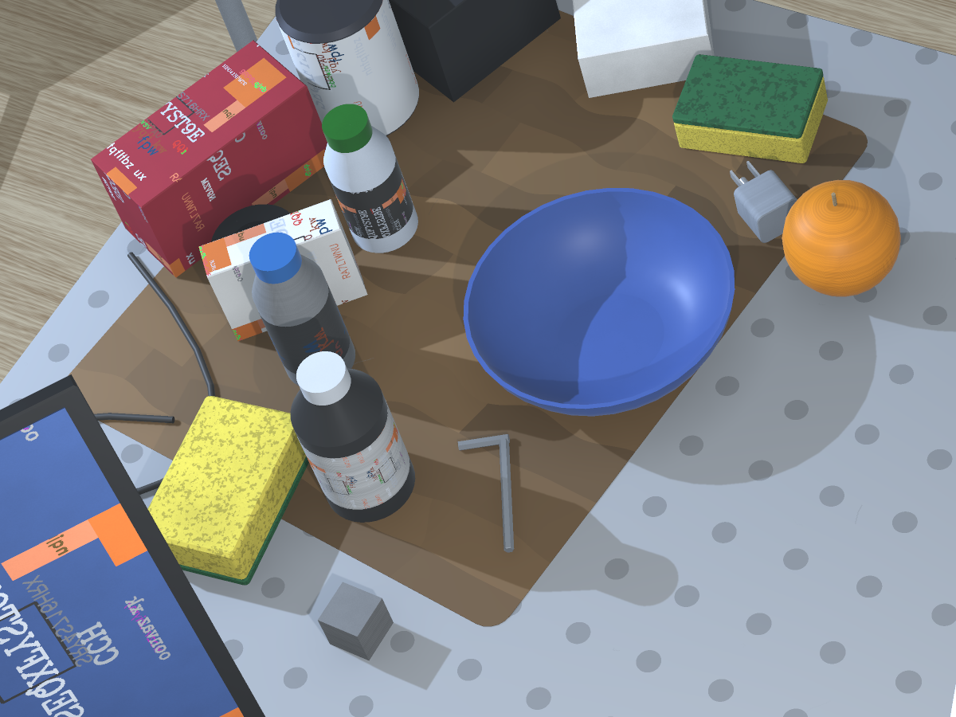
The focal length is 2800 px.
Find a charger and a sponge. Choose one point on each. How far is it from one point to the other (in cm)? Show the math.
Charger: at (763, 203), depth: about 177.2 cm
Sponge: at (750, 108), depth: about 181.4 cm
Offset across the image: about 6.4 cm
Depth offset = 181.4 - 177.2 = 4.2 cm
Straight-line distance = sqrt(offset across the image^2 + depth offset^2) = sqrt(6.4^2 + 4.2^2) = 7.7 cm
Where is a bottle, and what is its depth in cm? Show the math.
Position in the image: (350, 439)
Edge pixels: (306, 454), (392, 416)
Span in the image = sqrt((392 - 306)^2 + (454 - 416)^2) = 94 px
Actual span: about 5.6 cm
Depth = focal length * actual span / span in the image = 2800 * 5.6 / 94 = 166.8 cm
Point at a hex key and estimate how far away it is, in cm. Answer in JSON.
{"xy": [504, 480], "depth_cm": 171.7}
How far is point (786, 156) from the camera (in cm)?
181.7
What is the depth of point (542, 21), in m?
1.93
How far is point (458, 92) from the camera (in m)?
1.91
